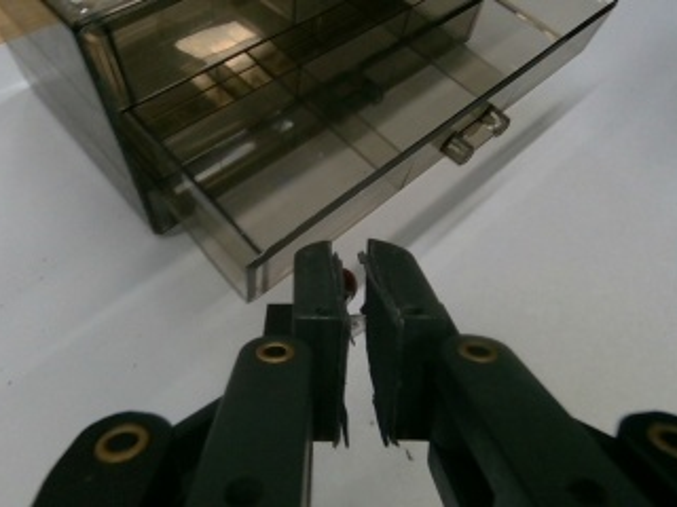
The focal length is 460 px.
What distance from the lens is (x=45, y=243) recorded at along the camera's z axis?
0.197m

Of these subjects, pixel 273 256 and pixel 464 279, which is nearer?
pixel 273 256

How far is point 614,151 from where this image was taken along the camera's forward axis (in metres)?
0.268

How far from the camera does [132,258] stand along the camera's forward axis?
0.199 m

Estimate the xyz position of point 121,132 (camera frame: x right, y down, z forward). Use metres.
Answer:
(-0.075, -0.042, 0.153)

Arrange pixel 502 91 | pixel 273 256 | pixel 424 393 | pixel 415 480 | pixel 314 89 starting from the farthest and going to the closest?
pixel 314 89, pixel 502 91, pixel 415 480, pixel 273 256, pixel 424 393

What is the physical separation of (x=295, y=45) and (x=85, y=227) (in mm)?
125

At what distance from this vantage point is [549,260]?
224 millimetres

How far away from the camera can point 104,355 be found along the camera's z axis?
17.6 centimetres

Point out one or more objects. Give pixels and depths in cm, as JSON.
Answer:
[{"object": "small handle", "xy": [472, 134], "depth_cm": 19.3}]

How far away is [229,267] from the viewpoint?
161 millimetres

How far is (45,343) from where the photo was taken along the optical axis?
0.175m

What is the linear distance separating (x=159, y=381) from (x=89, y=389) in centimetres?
2.6

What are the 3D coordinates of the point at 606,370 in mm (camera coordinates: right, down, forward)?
(110, 49, 198)

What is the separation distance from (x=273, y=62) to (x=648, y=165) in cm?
21.4

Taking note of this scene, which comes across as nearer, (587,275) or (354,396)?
(354,396)

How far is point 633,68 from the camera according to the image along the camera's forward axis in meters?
0.310

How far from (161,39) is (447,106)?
0.177 m
